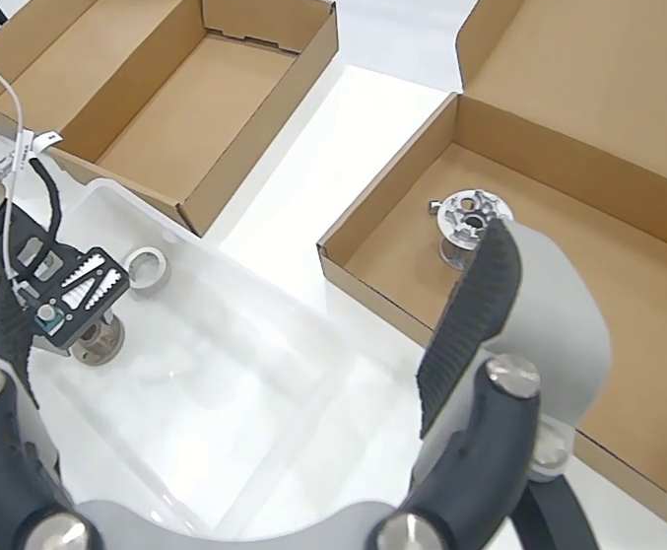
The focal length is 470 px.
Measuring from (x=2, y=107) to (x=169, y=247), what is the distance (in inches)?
14.24

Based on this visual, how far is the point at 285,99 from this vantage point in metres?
0.52

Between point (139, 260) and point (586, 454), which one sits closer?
point (586, 454)

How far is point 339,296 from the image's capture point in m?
0.45

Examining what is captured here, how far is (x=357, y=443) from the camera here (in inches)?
15.85

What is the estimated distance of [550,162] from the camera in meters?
0.45

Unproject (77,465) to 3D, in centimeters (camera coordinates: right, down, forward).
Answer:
(-22.5, 17.1, 41.1)

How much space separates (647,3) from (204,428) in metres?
0.53

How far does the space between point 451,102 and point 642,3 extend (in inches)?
7.01

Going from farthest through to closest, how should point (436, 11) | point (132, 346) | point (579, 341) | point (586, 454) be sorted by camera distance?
point (436, 11)
point (132, 346)
point (586, 454)
point (579, 341)

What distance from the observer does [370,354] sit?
43.0 centimetres

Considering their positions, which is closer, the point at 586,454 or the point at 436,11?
the point at 586,454

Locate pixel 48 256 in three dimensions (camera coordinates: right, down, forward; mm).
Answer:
(-195, -7, 301)

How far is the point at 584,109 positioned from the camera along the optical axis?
413 millimetres

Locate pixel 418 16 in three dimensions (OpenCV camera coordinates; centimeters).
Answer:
(24.2, -71.5, 130.7)

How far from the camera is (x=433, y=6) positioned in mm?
1316

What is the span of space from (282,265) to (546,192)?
10.20 inches

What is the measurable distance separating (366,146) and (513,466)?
18.50 inches

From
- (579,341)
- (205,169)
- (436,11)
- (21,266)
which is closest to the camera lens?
(579,341)

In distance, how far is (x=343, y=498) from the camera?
0.39m

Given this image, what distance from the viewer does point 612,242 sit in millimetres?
445

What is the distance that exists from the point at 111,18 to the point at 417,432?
25.53 inches
